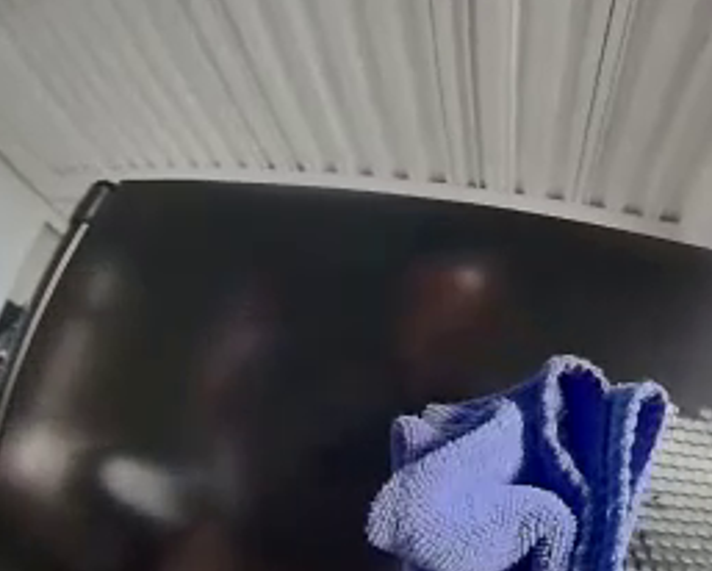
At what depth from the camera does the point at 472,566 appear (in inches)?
3.08

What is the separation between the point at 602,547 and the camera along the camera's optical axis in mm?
69

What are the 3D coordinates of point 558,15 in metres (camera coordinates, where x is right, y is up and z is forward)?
(0.690, 1.150, 1.499)

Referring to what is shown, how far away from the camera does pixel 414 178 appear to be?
2.748m

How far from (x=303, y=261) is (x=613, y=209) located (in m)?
2.545

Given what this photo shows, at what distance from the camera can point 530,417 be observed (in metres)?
0.092

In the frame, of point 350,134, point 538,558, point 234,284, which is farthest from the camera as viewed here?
point 350,134

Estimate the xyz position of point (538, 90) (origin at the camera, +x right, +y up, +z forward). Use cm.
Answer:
(76.7, 96.1, 183.3)

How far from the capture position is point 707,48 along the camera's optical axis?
4.013ft

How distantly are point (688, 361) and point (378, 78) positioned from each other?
2.357 meters

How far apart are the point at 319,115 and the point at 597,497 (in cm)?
273.3

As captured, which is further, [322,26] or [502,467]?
[322,26]

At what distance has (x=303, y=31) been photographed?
2141 millimetres

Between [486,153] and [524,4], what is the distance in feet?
2.925

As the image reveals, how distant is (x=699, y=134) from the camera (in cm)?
152.3

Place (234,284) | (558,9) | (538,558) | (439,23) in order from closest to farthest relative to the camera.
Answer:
(538,558)
(234,284)
(558,9)
(439,23)

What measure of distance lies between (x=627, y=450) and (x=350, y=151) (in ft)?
9.244

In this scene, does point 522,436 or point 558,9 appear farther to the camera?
point 558,9

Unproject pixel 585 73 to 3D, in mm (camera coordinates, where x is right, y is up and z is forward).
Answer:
(907, 1002, 1635)

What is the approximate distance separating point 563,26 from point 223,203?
188.3 centimetres

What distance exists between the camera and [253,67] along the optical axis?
2.461 metres

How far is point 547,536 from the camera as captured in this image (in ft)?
0.249
